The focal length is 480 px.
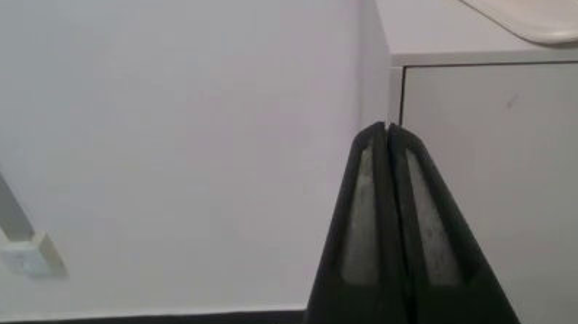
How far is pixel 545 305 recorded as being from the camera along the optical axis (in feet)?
1.454

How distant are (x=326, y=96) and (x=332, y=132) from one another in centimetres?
5.3

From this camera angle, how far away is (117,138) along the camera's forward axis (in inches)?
24.62

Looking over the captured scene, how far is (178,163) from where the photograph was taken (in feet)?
2.114

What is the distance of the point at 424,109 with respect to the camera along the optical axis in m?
0.300

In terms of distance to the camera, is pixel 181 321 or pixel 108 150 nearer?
pixel 108 150

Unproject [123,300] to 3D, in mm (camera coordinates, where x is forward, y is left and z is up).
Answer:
(822, 275, -230)

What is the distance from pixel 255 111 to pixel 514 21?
35.8cm

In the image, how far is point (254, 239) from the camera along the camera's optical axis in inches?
28.63

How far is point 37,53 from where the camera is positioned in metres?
0.561

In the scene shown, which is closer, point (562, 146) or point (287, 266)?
point (562, 146)

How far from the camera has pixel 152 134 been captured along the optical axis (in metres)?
0.619

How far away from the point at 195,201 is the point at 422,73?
18.29 inches

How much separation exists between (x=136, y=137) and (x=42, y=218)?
211 millimetres

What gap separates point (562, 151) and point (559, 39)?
0.092m

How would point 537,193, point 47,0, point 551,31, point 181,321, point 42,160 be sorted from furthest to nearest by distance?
1. point 181,321
2. point 42,160
3. point 47,0
4. point 537,193
5. point 551,31

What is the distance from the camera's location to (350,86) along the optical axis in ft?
1.854

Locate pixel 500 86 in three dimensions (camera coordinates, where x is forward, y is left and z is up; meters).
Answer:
(0.291, -0.135, 0.049)

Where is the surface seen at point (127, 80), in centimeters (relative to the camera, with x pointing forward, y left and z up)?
(57.7, 18.8, 9.5)

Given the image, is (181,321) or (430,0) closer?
(430,0)

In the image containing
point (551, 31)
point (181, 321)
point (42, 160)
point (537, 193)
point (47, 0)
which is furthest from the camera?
point (181, 321)

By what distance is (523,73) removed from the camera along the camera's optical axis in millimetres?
286

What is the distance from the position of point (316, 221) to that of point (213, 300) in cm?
25.1
